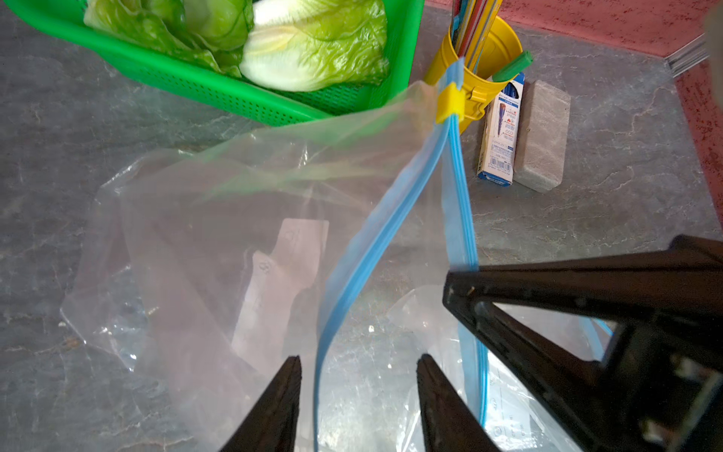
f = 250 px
Input: Please tell me how long the grey block is.
A. 6.5 inches B. 13.2 inches C. 18.9 inches D. 9.3 inches
Output: A.
Input: Check whether the width of the grey block is under 1.3 inches.
A. No B. Yes
Output: A.
Input: Which lies at the greater depth: the green basket or the grey block?
A. the green basket B. the grey block
Output: B.
